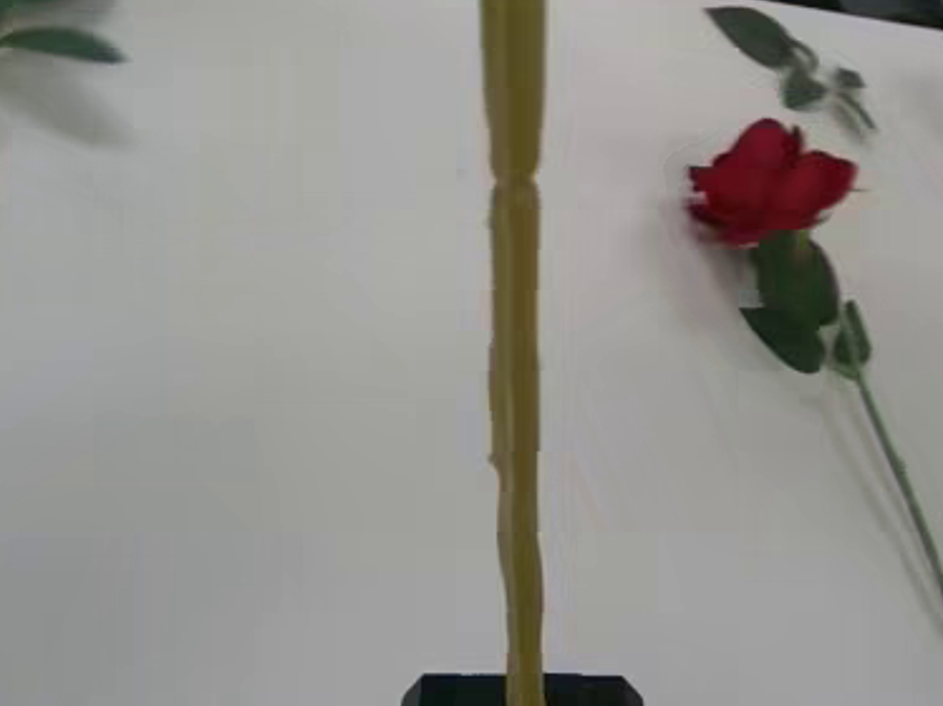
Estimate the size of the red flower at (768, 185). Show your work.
Real size ≈ 7.5 cm
Opposite edges: (708, 228), (815, 152)
Size in the image = sqrt((815 - 708)^2 + (228 - 152)^2) = 131 px
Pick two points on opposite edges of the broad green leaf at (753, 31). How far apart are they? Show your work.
Real size ≈ 6.2 cm
Opposite edges: (730, 8), (787, 65)
Size in the image = sqrt((787 - 730)^2 + (65 - 8)^2) = 81 px
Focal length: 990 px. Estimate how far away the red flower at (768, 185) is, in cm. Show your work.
Distance from the camera = focal length * real size / size in the image = 990 * 7.5 / 131 = 56.7 cm
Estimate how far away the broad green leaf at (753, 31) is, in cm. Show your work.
Distance from the camera = focal length * real size / size in the image = 990 * 6.2 / 81 = 75.8 cm
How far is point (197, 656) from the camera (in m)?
0.309
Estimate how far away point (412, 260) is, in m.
0.455
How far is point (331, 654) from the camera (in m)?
0.331
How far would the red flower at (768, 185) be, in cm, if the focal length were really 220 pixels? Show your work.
Distance from the camera = focal length * real size / size in the image = 220 * 7.5 / 131 = 12.6 cm
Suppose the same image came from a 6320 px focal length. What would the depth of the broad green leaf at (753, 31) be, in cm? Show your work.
Distance from the camera = focal length * real size / size in the image = 6320 * 6.2 / 81 = 483.8 cm
